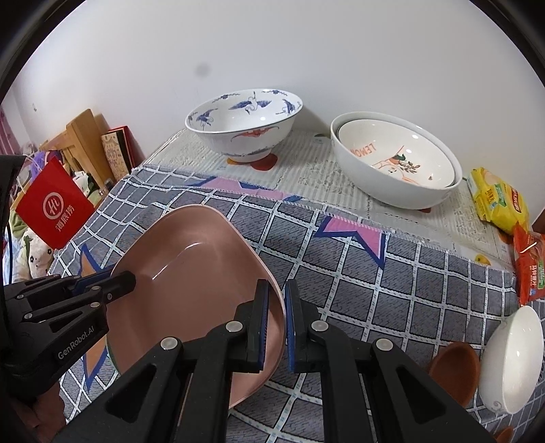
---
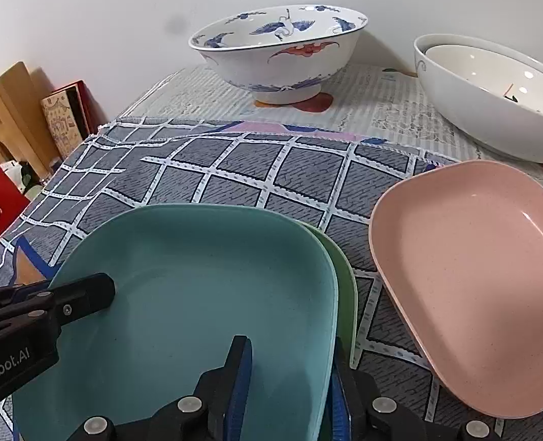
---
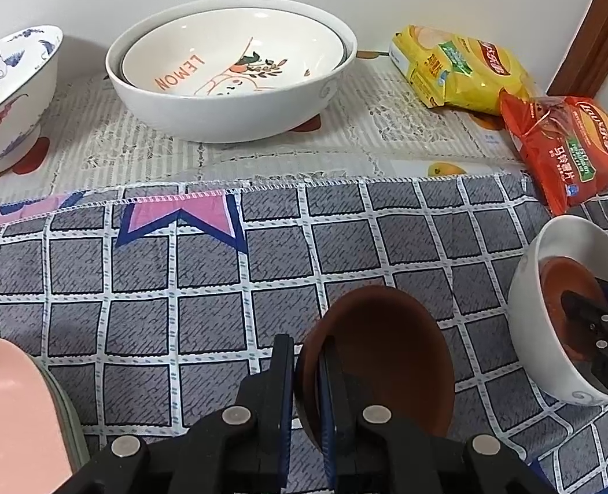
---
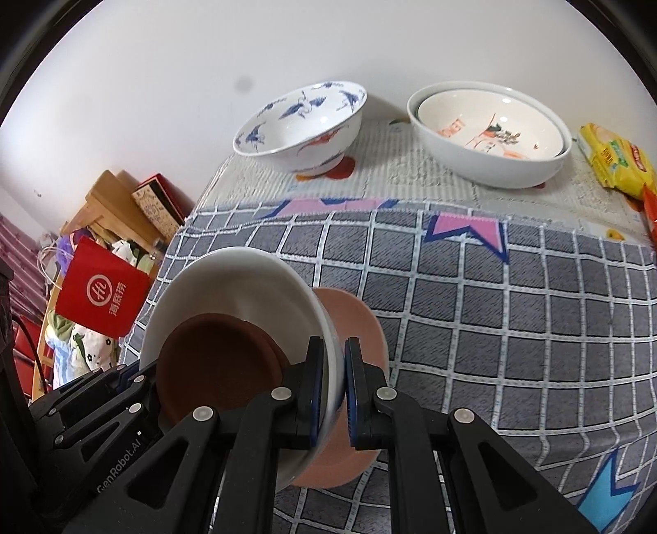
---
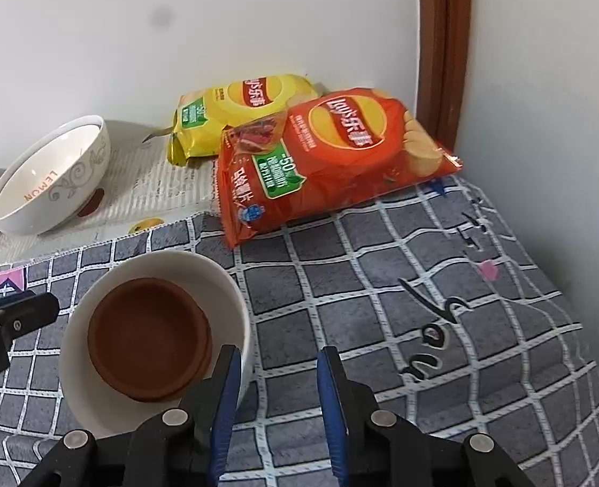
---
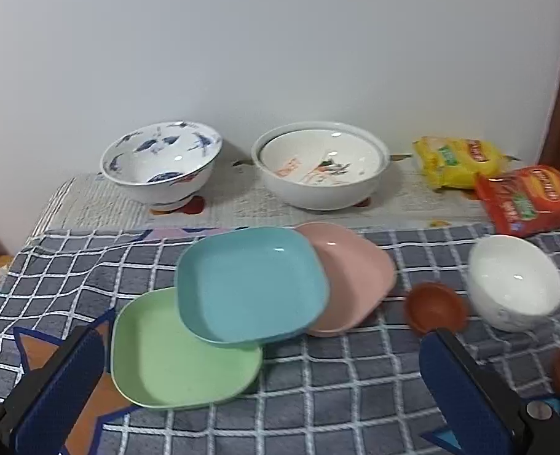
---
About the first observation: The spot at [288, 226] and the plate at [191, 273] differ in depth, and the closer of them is the plate at [191, 273].
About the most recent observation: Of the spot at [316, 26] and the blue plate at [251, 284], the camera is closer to the blue plate at [251, 284].
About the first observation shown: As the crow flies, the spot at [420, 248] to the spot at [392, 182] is 8.3 cm.
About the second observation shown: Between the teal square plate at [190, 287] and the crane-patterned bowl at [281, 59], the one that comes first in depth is the teal square plate.
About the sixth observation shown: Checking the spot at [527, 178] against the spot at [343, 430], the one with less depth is the spot at [343, 430].
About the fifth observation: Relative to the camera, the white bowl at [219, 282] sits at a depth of 18.5 cm.
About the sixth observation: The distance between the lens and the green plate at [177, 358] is 35.2 cm.
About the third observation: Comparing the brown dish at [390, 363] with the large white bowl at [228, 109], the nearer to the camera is the brown dish.
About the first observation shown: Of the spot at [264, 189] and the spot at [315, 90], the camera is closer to the spot at [264, 189].
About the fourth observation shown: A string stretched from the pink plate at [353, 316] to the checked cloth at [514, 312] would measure 13.4 cm.
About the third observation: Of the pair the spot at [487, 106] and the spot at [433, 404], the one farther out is the spot at [487, 106].
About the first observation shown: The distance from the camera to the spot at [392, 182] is 18.7 cm.
